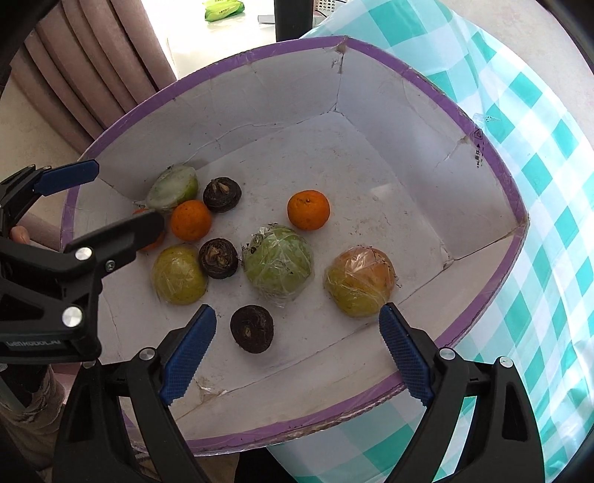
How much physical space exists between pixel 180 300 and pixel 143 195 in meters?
0.14

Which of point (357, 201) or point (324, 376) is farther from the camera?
point (357, 201)

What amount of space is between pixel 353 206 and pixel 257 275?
0.400 feet

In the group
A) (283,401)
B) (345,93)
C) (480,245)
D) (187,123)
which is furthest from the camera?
(345,93)

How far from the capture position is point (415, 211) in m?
0.23

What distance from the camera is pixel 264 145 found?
0.26m

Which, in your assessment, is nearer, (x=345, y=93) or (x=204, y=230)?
(x=204, y=230)

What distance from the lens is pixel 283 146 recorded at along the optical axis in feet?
0.84

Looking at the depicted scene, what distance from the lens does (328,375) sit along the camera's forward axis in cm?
13.3

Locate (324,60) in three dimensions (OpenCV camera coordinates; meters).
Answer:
(0.027, -0.199, 0.184)

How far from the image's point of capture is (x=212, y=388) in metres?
0.18

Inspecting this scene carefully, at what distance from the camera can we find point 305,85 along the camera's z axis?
0.21 metres

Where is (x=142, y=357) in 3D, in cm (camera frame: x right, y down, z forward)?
(-5.8, 4.1, 6.3)

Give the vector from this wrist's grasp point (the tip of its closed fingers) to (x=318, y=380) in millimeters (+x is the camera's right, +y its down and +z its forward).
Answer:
(12, 50, 2)

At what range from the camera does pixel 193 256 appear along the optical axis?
0.674 feet

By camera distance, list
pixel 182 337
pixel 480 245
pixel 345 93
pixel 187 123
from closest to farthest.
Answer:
pixel 182 337
pixel 480 245
pixel 187 123
pixel 345 93

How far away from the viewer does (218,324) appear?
8.00 inches

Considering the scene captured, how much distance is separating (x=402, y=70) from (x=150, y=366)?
0.27m

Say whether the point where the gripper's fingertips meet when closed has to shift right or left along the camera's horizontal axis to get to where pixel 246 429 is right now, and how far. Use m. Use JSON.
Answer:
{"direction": "left", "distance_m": 0.028}

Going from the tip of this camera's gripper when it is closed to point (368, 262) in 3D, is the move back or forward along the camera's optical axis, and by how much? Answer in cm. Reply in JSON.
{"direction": "forward", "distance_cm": 5.3}

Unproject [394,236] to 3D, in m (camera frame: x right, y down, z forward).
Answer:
(0.098, -0.010, 0.221)

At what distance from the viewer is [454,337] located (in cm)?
8.3

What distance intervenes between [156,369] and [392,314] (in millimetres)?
102

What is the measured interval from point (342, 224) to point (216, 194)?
13.1 centimetres

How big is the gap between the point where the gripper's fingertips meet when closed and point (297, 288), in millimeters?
67

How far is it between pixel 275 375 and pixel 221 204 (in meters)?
0.17

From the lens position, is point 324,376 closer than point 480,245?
Yes
